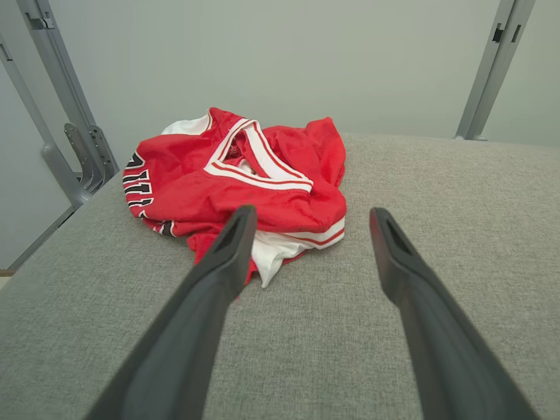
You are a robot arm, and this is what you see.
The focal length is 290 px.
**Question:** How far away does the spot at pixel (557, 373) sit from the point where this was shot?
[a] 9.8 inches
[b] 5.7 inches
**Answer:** b

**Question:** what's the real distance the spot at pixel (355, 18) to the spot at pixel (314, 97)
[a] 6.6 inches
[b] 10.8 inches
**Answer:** a

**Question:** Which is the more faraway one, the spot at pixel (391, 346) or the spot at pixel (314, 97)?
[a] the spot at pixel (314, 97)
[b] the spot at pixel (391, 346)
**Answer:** a

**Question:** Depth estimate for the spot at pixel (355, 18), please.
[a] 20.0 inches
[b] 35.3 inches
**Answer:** a

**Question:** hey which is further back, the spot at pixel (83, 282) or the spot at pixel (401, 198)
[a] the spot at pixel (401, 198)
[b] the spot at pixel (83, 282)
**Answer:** a

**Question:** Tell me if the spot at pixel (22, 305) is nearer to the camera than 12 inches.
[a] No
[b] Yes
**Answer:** b

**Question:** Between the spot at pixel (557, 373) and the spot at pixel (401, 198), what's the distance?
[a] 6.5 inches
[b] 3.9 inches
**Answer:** a

